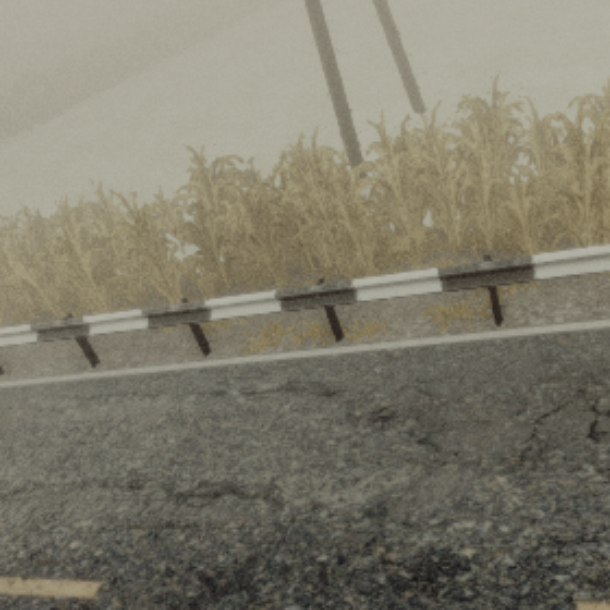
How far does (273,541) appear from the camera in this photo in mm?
5909

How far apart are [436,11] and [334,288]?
23977mm

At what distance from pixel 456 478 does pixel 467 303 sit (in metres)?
3.33

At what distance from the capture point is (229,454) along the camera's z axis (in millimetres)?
7230

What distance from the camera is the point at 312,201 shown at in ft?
33.1

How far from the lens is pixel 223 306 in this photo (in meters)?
8.82

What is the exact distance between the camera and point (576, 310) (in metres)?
7.85

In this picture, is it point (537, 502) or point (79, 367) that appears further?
point (79, 367)

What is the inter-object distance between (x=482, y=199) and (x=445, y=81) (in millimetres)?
12025

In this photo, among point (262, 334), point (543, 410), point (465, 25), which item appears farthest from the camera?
point (465, 25)

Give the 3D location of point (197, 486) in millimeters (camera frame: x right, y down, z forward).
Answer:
(-1081, 1857, 6910)

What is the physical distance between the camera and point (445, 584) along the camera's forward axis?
4.95 metres

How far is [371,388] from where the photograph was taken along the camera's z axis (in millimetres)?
7491

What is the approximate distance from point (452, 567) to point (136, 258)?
10333 millimetres

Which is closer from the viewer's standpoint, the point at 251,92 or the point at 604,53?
the point at 604,53

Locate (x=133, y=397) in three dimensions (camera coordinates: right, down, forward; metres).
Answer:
(-2.19, 1.23, 9.00)

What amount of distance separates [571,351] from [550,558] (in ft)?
8.80

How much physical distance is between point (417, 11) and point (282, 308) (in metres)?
25.0

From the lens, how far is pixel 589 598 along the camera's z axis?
4.49m

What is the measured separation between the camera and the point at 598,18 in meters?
20.8

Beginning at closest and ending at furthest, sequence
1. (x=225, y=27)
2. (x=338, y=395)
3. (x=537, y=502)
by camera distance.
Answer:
(x=537, y=502) < (x=338, y=395) < (x=225, y=27)
